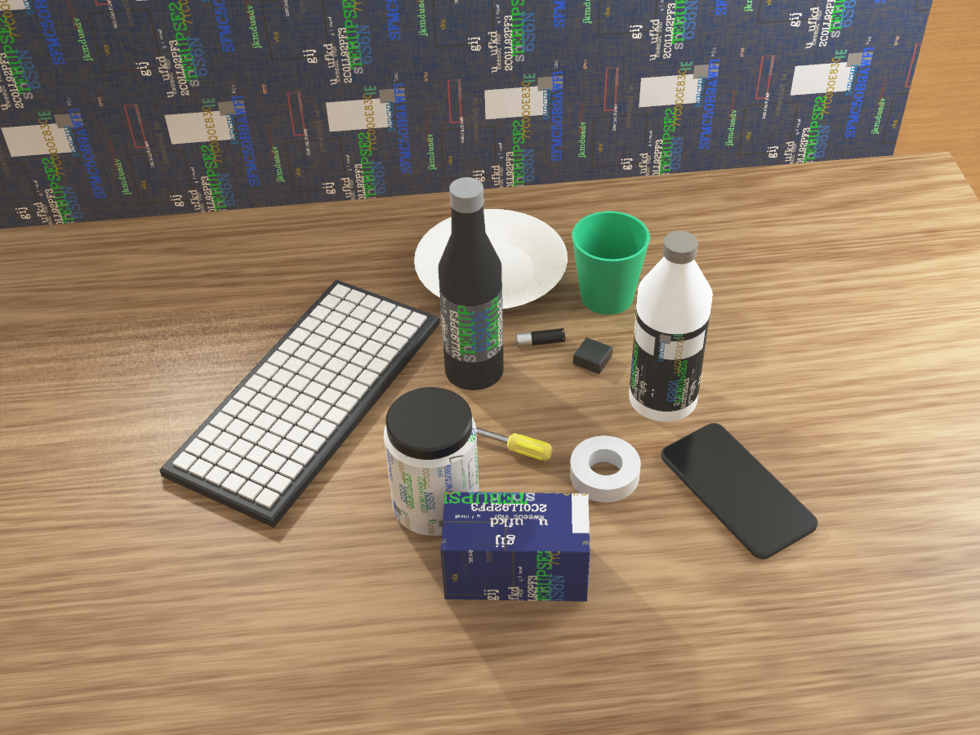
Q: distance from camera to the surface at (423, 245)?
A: 137.6 centimeters.
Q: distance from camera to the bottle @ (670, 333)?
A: 112.9 centimeters.
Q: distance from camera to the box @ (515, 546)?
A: 102.6 centimeters.
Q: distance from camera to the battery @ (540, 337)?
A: 128.3 centimeters.
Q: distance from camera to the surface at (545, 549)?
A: 102.4 centimeters.
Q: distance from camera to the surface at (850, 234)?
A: 140.5 centimeters.
